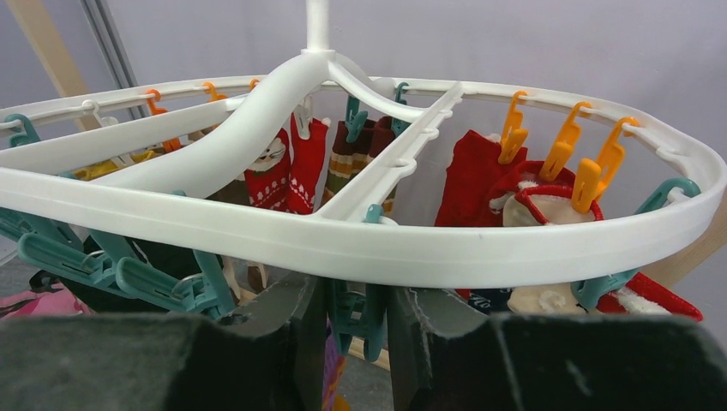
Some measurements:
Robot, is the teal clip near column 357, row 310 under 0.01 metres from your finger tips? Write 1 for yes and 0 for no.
0

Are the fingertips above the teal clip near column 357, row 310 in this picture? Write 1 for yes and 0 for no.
1

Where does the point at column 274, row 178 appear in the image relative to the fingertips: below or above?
above

